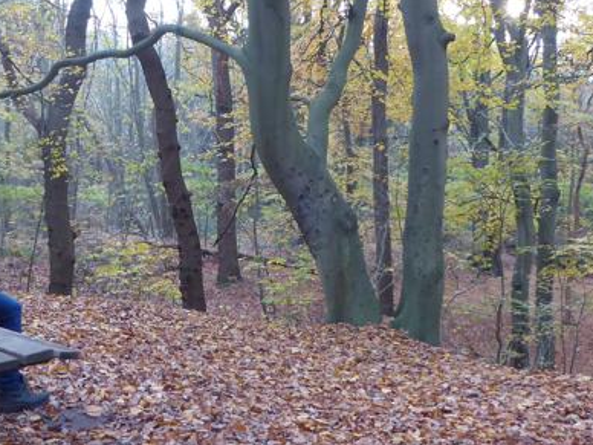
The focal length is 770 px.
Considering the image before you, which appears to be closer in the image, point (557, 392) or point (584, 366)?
point (557, 392)

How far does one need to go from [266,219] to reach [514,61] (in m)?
7.51

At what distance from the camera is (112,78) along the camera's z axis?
3542 cm

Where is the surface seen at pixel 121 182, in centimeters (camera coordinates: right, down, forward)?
(-581, -133, 2523)

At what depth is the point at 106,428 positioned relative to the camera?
16.2 ft

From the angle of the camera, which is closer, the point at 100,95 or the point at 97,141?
the point at 97,141

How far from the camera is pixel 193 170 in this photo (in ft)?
63.4

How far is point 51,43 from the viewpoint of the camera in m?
14.0

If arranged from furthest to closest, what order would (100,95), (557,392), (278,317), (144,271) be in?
(100,95), (278,317), (144,271), (557,392)

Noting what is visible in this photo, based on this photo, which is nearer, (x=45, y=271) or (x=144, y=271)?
(x=144, y=271)

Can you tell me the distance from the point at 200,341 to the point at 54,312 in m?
1.78

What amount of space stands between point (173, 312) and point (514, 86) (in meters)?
7.31

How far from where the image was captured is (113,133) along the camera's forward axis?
33.3 m

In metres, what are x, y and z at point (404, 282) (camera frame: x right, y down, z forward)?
(1.30, 0.74, 9.79)

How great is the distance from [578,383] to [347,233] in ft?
9.45

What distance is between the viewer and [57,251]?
412 inches

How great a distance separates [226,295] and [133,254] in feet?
16.0

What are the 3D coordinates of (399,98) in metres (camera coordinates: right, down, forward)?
(1.97, -2.42, 15.62)

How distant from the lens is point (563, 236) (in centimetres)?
2569

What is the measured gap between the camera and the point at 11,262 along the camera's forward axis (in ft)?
66.6

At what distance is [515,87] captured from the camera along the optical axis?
14.8 metres

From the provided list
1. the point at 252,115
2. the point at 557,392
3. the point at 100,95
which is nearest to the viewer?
the point at 557,392

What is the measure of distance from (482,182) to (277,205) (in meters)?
5.72
